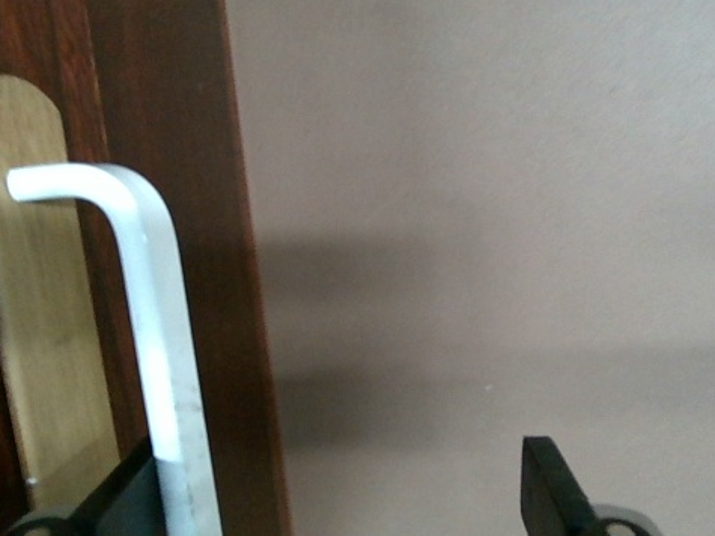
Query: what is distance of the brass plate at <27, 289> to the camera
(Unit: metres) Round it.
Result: 0.14m
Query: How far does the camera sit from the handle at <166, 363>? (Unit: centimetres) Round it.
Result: 13cm
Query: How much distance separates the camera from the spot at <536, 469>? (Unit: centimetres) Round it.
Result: 14cm
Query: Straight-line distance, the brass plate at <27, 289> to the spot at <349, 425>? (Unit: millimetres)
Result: 186mm
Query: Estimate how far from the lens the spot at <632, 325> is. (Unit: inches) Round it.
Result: 10in
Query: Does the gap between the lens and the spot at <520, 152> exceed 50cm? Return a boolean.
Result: false
